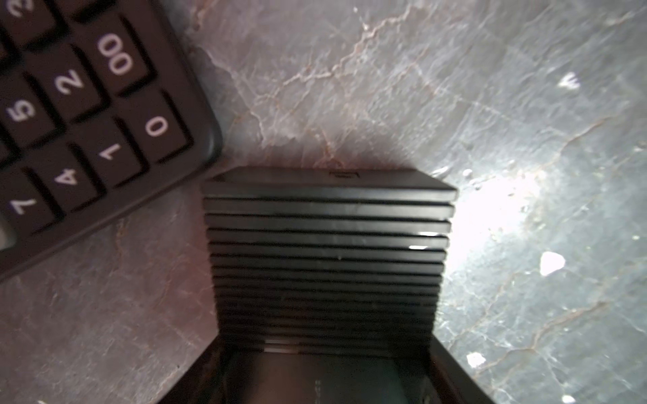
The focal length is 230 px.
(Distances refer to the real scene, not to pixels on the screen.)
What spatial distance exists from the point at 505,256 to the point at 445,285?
0.024 m

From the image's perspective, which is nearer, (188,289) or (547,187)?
(547,187)

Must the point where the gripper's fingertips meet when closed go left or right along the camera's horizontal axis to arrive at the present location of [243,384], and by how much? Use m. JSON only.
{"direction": "left", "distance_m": 0.022}

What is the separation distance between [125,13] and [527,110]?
129 millimetres

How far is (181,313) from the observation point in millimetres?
108

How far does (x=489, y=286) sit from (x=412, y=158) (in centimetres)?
5.8

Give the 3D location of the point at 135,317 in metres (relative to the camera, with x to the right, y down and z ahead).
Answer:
(-0.090, 0.053, 0.111)

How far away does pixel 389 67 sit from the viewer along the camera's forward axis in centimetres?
7.6

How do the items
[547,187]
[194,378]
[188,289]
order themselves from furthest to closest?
1. [188,289]
2. [547,187]
3. [194,378]

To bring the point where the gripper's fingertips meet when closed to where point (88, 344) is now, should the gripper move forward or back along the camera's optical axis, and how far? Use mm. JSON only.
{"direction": "forward", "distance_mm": 24}

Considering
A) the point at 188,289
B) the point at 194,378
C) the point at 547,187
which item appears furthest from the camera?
the point at 188,289

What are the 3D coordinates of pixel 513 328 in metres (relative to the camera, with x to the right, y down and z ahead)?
(0.079, 0.049, 0.094)

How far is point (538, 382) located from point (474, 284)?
0.176 ft

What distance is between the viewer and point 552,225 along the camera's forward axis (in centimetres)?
8.3

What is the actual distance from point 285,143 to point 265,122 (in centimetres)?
1.0

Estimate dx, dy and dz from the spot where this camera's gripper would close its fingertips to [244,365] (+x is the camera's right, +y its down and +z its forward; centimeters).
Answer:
(-2.3, -0.4, -2.4)

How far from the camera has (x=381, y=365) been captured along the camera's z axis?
6.9cm

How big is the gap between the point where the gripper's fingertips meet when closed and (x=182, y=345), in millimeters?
71

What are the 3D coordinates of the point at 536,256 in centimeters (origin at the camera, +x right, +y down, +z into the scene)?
(8.1, 2.0, 8.6)

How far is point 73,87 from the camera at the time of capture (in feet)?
0.226

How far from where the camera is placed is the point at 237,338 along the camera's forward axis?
0.071 metres

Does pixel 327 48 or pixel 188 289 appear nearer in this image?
pixel 327 48

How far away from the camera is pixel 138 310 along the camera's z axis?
110 mm

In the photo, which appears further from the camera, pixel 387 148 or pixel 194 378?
pixel 387 148

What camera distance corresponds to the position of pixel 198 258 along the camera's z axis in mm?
100

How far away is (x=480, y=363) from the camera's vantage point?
0.324 ft

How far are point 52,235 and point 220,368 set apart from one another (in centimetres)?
7.3
